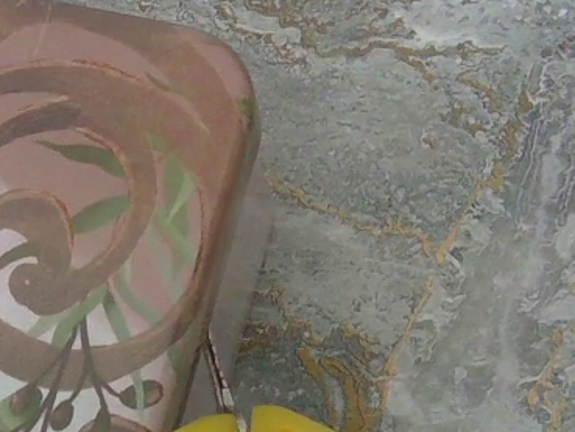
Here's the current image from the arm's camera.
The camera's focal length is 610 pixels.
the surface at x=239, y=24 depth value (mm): 194
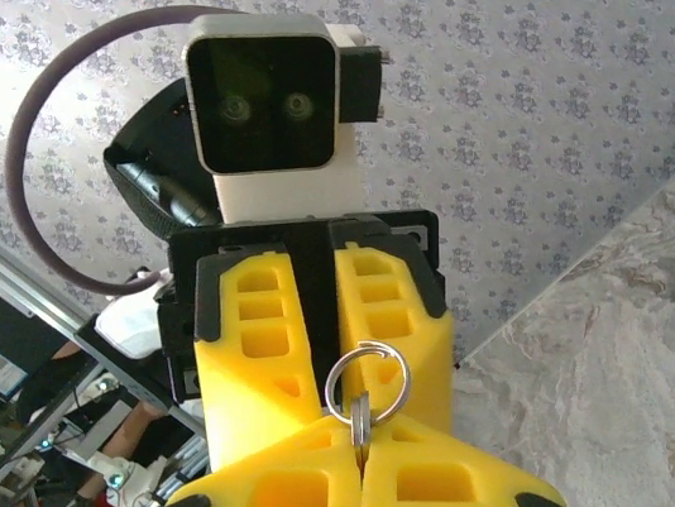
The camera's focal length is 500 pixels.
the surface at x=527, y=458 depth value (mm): 547
